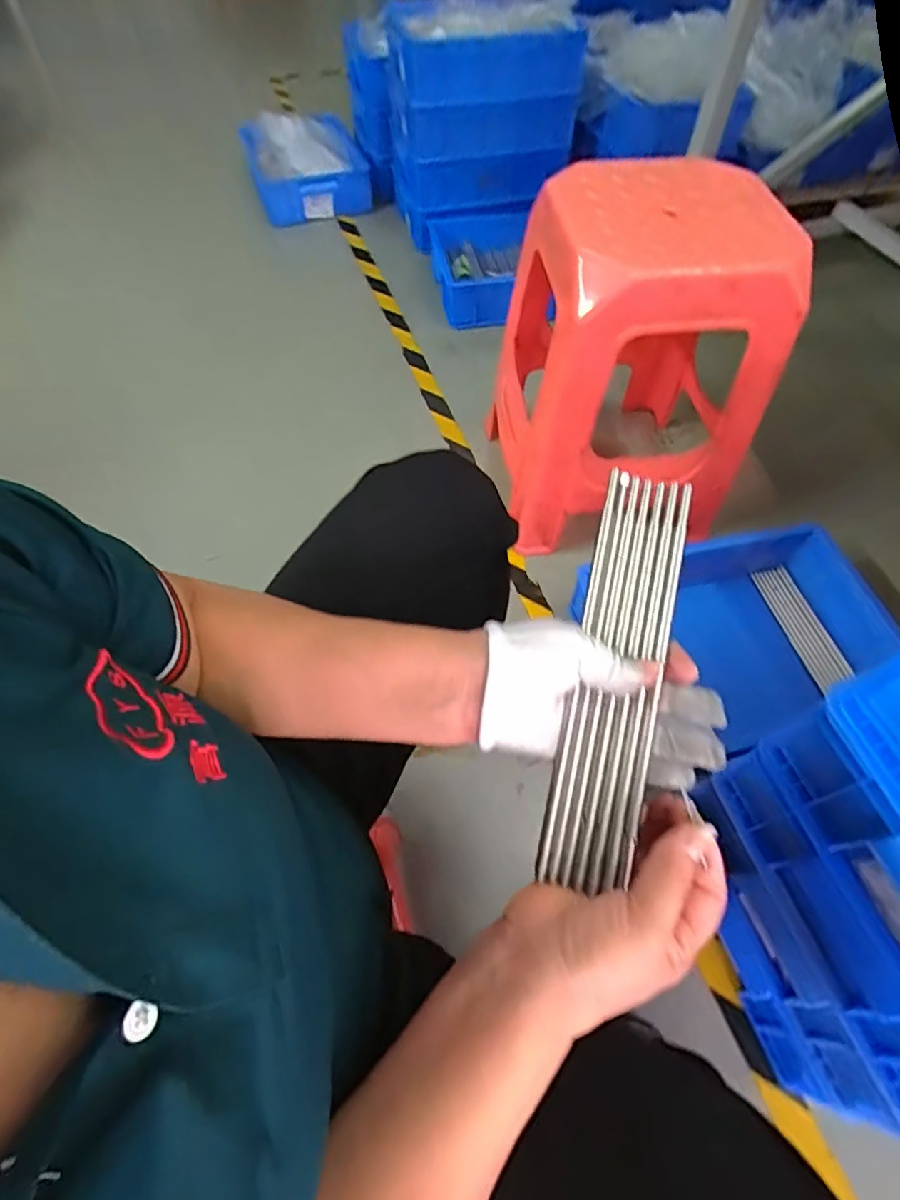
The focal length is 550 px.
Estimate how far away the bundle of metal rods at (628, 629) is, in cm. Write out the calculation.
Opposite edges: (654, 483), (579, 892)
Physical span ≈ 25.1 cm
Apparent span = √((654 − 579)² + (892 − 483)²) = 416 px
Distance from the camera = focal length × physical span ÷ apparent span = 550 × 25.1 ÷ 416 = 33.2 cm
